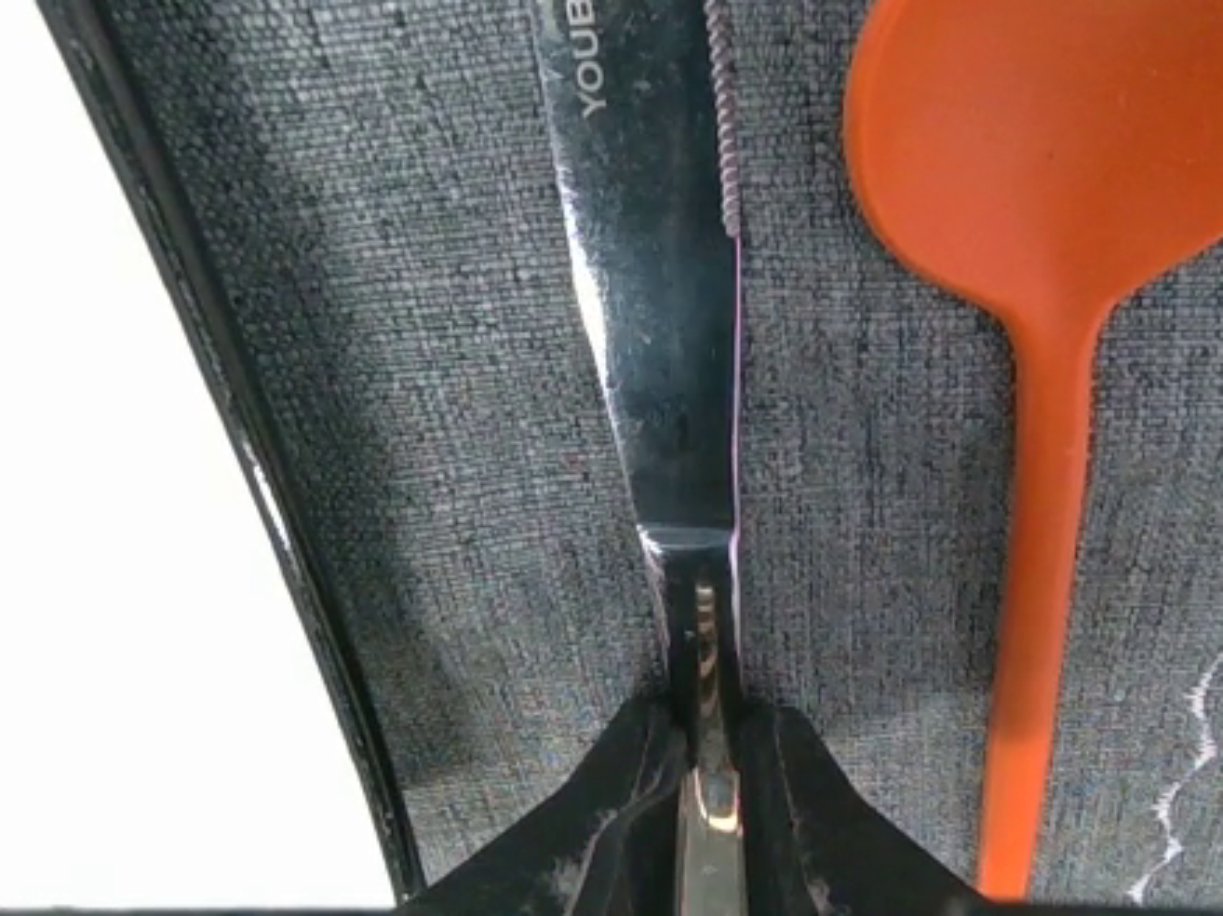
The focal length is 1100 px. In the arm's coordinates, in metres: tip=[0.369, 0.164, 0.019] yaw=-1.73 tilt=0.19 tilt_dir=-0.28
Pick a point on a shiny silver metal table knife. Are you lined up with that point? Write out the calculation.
Shiny silver metal table knife: pixel (632, 51)
Where the gripper would land: (714, 723)
Gap right in the picture ≈ -0.007 m
Gap up in the picture ≈ 0.085 m
Picture right, in the arm's axes = (cos(yaw), sin(yaw)) = (cos(-1.73), sin(-1.73)) = (-0.159, -0.987)
Picture up, in the arm's axes = (-sin(yaw), cos(yaw)) = (0.987, -0.159)
Move = gap right · picture right + gap up · picture up = -0.007 · (-0.159, -0.987) + 0.085 · (0.987, -0.159) = (0.085, -0.007) m
Goal = tip + move = (0.369, 0.164) + (0.085, -0.007) = (0.454, 0.157) m
Distance to move = √(0.085² + (-0.007)²) = 0.085 m
Lined up (within 0.02 m)? 0.085 ≥ 0.02, so no
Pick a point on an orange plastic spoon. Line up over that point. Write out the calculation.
Orange plastic spoon: pixel (1079, 99)
Where the gripper would land: (714, 723)
Gap right in the picture ≈ 0.030 m
Gap up in the picture ≈ 0.083 m
Picture right, in the arm's axes = (cos(yaw), sin(yaw)) = (cos(-1.73), sin(-1.73)) = (-0.159, -0.987)
Picture up, in the arm's axes = (-sin(yaw), cos(yaw)) = (0.987, -0.159)
Move = gap right · picture right + gap up · picture up = 0.030 · (-0.159, -0.987) + 0.083 · (0.987, -0.159) = (0.077, -0.043) m
Goal = tip + move = (0.369, 0.164) + (0.077, -0.043) = (0.446, 0.121) m
Distance to move = √(0.077² + (-0.043)²) = 0.088 m
Lined up already (within 0.02 m)? 0.088 ≥ 0.02, so no
